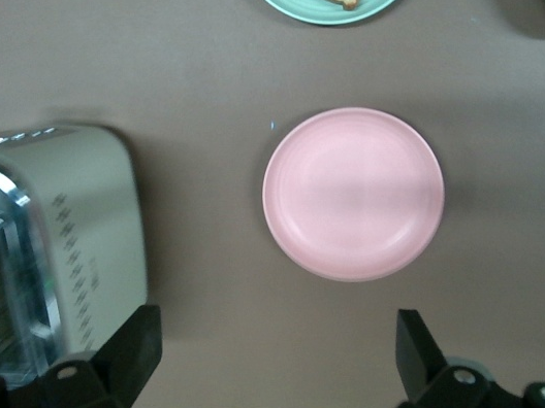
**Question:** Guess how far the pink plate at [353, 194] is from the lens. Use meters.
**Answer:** 0.466 meters

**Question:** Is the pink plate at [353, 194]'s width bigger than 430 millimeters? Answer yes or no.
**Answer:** No

